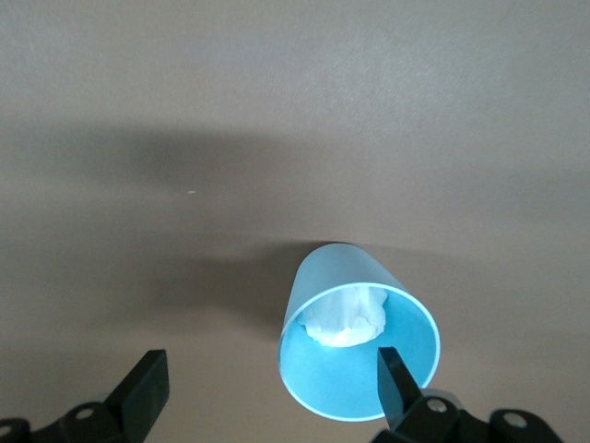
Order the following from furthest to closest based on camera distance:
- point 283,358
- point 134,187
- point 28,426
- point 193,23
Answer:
1. point 134,187
2. point 193,23
3. point 283,358
4. point 28,426

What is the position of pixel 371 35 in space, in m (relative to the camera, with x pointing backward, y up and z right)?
(-0.200, 0.106, 0.042)

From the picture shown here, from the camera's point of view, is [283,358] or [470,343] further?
[470,343]

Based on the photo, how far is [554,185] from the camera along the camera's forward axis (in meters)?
0.226

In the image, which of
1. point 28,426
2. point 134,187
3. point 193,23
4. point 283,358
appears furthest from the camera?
point 134,187

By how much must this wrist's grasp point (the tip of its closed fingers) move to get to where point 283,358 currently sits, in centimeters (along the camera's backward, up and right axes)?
(-0.6, -0.5, 0.4)

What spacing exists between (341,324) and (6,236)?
222mm

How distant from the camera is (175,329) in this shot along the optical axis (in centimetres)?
25.2

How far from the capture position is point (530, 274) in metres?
0.244

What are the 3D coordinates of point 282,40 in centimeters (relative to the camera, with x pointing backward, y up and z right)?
(-20.0, 10.3, -0.8)

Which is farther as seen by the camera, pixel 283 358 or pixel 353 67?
pixel 353 67

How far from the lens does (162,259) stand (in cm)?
23.7

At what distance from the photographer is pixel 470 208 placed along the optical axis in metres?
0.230

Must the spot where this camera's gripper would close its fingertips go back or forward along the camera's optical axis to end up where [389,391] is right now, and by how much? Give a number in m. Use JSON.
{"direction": "back", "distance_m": 0.036}

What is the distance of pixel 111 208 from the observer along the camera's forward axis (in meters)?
0.226

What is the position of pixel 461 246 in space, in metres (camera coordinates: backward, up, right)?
(-0.237, -0.016, 0.109)

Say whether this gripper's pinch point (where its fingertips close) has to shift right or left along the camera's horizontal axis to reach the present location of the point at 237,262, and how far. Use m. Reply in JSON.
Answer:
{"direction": "left", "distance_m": 0.029}

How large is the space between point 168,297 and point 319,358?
4.39 inches

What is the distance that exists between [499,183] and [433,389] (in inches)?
6.01

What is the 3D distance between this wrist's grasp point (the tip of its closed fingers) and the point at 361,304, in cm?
6.4

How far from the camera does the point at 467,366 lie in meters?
0.264

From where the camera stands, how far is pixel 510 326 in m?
0.255

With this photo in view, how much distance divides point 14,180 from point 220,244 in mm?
133

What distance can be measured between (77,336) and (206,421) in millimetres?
115

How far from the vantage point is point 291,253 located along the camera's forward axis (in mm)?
236

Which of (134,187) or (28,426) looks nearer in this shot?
(28,426)

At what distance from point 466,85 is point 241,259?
0.574ft
